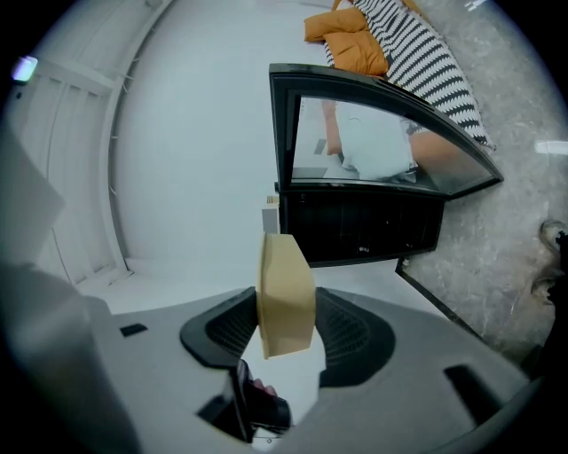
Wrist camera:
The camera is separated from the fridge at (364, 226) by 29.9in.
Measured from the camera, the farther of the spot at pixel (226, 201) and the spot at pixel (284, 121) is the spot at pixel (226, 201).
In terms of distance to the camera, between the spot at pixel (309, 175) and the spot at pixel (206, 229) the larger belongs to the spot at pixel (206, 229).
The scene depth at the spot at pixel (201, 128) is 27.3in.
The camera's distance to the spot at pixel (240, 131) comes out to 28.3in.
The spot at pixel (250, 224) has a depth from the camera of 34.6in.
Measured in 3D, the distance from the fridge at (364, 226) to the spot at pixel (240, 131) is 38.5in.
